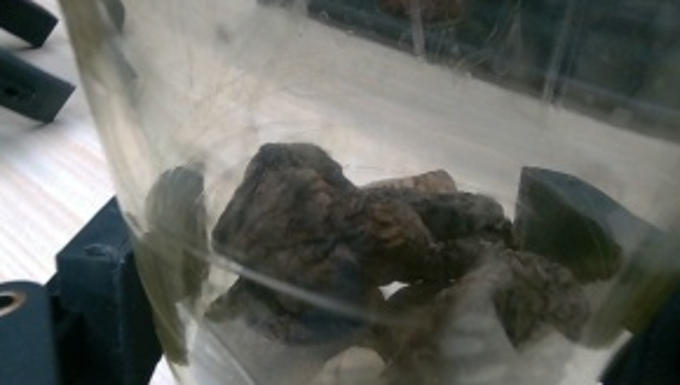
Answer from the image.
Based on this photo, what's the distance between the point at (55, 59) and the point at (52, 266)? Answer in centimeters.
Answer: 17.6cm.
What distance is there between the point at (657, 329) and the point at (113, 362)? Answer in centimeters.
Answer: 7.6cm.
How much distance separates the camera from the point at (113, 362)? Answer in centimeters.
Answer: 7.2cm.
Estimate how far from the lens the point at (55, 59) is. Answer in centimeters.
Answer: 30.0cm.
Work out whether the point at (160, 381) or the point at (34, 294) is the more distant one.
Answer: The point at (160, 381).
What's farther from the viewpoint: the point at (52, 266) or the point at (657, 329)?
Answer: The point at (52, 266).
